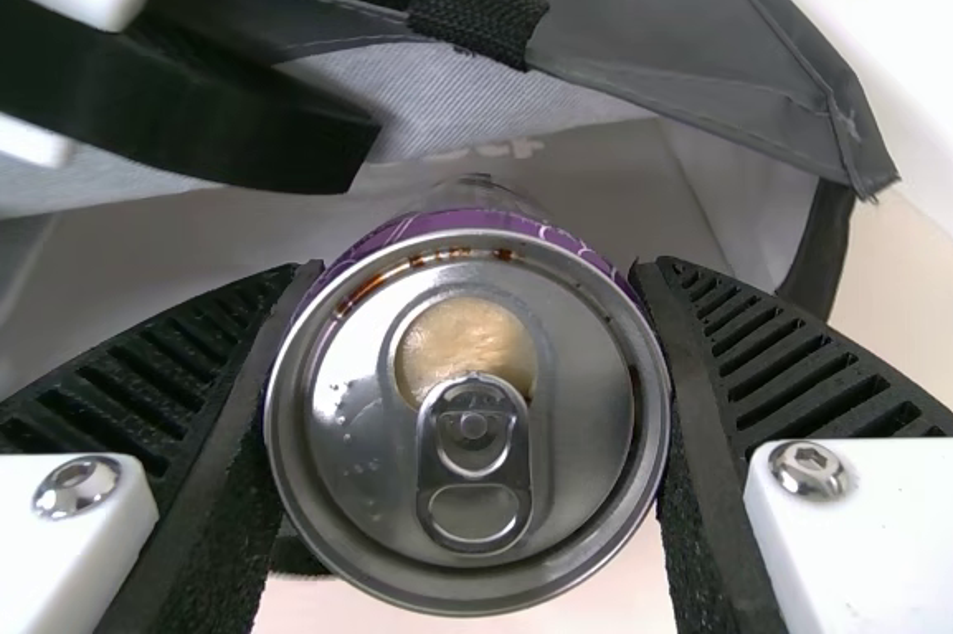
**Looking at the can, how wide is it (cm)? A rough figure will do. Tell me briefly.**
5 centimetres, roughly.

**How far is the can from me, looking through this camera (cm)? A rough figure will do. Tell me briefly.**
Close to 8 centimetres.

